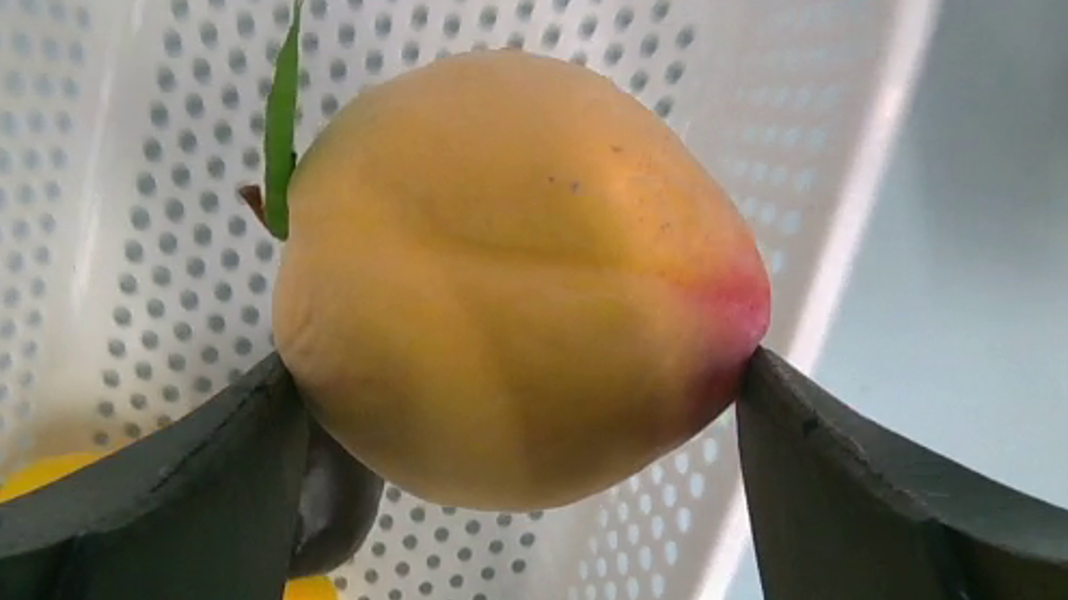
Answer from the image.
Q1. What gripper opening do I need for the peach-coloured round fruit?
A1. 7.0 centimeters

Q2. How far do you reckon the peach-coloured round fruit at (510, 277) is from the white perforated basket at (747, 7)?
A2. 18.5 centimeters

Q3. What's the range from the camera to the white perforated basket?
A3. 26.6 centimeters

